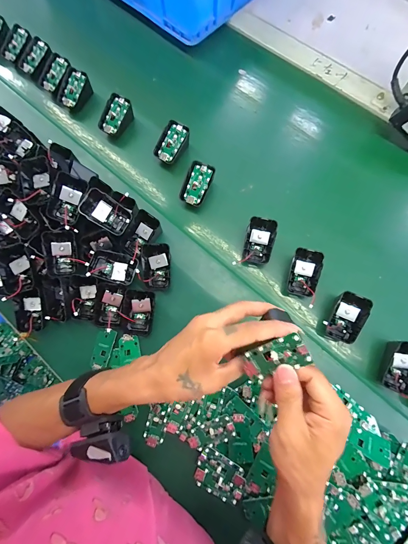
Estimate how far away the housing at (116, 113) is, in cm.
49.0
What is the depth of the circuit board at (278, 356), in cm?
24.8
